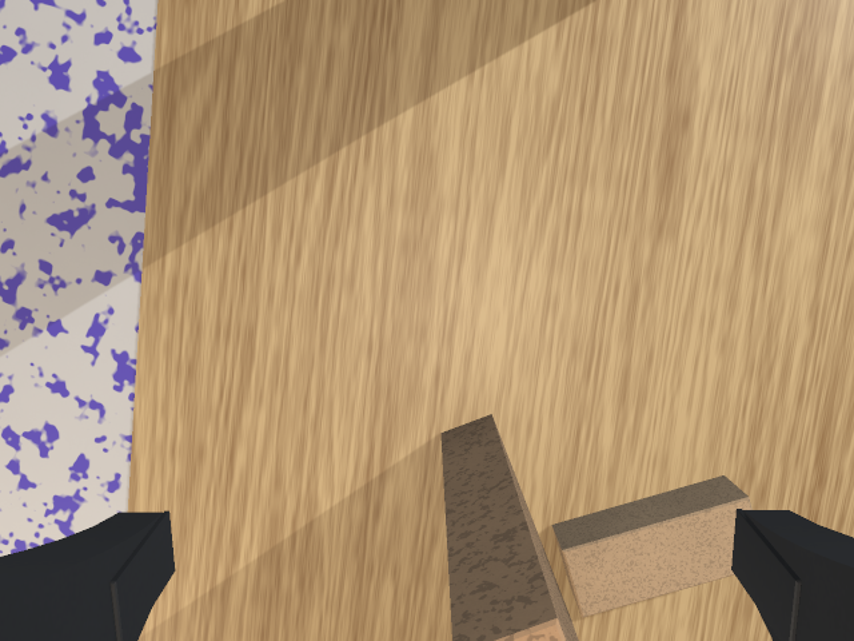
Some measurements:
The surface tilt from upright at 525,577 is 0°.
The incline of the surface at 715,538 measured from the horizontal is 0°.
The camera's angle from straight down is 8°.
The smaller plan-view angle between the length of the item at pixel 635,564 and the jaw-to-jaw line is 16°.
